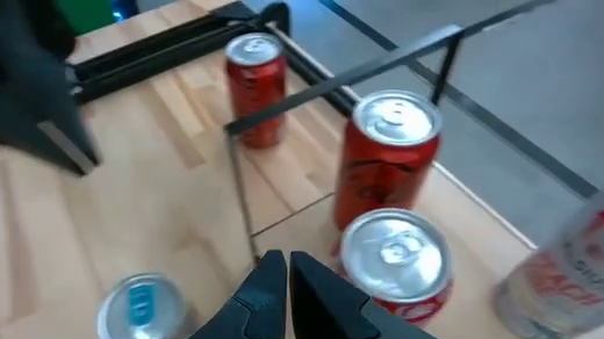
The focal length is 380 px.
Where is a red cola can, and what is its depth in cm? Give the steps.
Location: (393, 127)
Edge pixels: (342, 155), (427, 168)
Span in pixels = sqrt((427 - 342)^2 + (168 - 155)^2) = 86 px
Actual span: about 5.6 cm
Distance = focal length * actual span / span in pixels = 380 * 5.6 / 86 = 24.7 cm
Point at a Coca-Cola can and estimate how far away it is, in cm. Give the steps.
Location: (395, 257)
Edge pixels: (352, 222), (447, 298)
Span in pixels = sqrt((447 - 352)^2 + (298 - 222)^2) = 122 px
Actual span: about 6.0 cm
Distance = focal length * actual span / span in pixels = 380 * 6.0 / 122 = 18.7 cm
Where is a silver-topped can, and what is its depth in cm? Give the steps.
Location: (142, 308)
Edge pixels: (99, 310), (185, 310)
Span in pixels = 185 - 99 = 86 px
Actual span: about 5.2 cm
Distance = focal length * actual span / span in pixels = 380 * 5.2 / 86 = 23.0 cm
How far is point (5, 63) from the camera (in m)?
0.122
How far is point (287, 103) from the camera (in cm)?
24.7
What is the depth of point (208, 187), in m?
0.444
